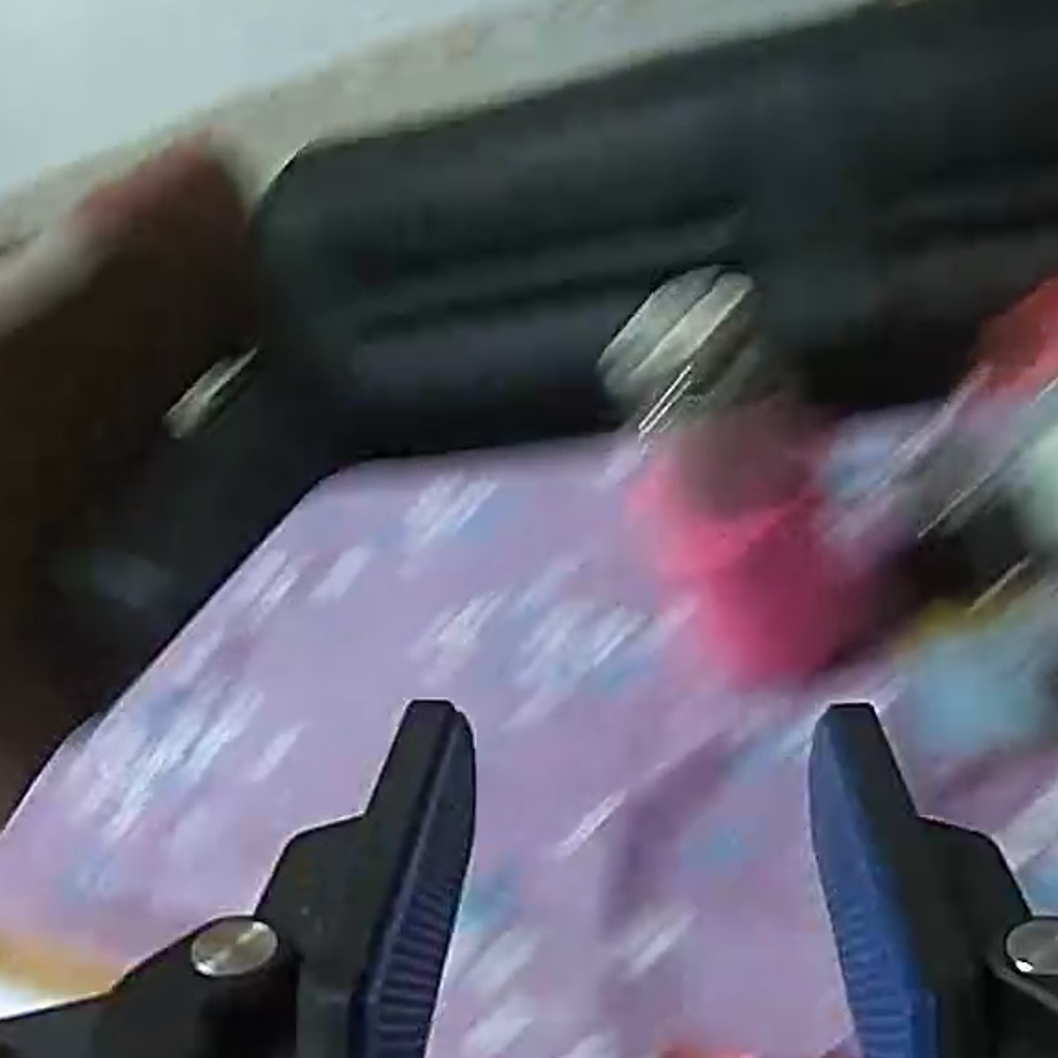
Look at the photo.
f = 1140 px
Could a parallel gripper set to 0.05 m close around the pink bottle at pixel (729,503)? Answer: no
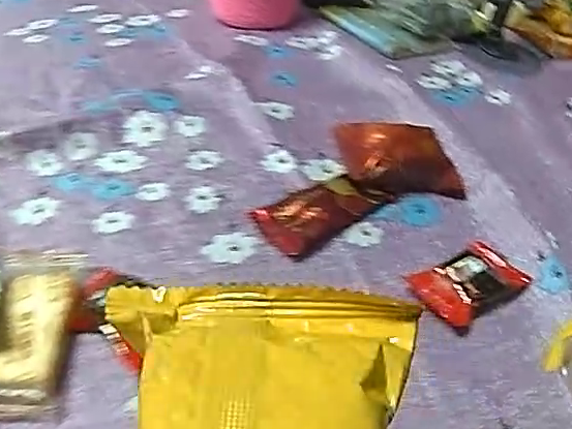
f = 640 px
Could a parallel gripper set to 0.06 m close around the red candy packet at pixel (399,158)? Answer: yes
